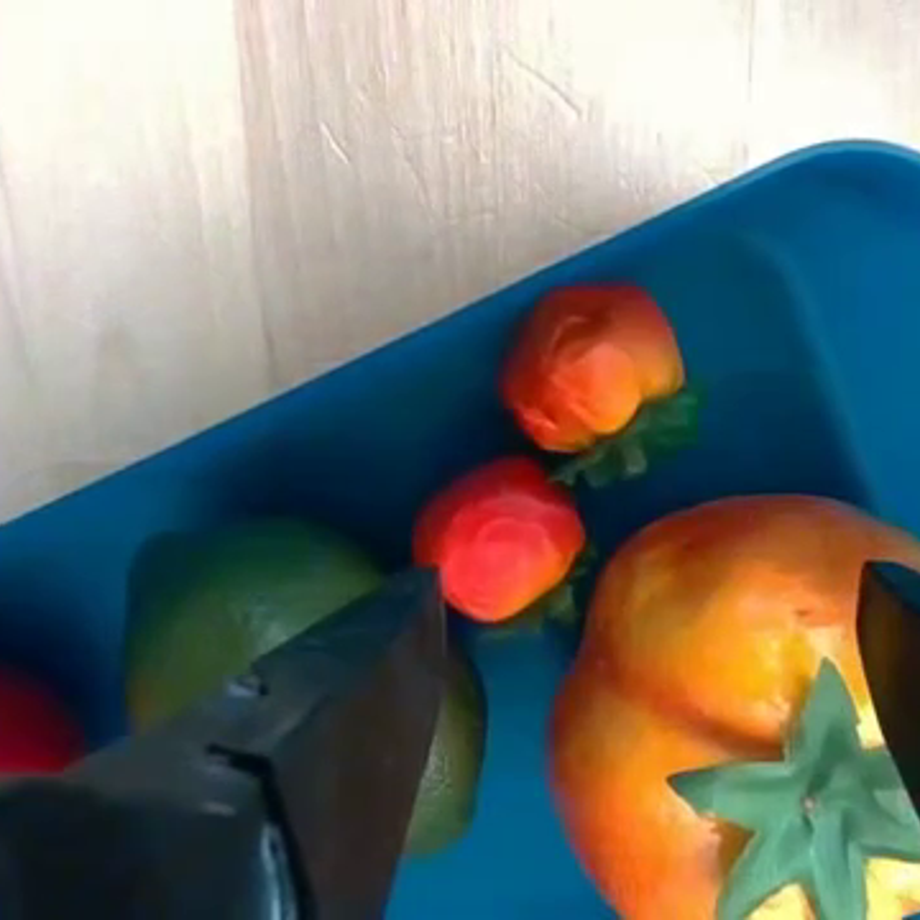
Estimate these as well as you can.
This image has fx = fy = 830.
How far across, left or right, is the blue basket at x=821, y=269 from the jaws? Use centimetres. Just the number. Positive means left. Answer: -3.7
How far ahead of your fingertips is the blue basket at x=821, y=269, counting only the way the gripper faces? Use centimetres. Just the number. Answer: 6.4
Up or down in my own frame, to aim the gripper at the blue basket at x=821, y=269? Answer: up
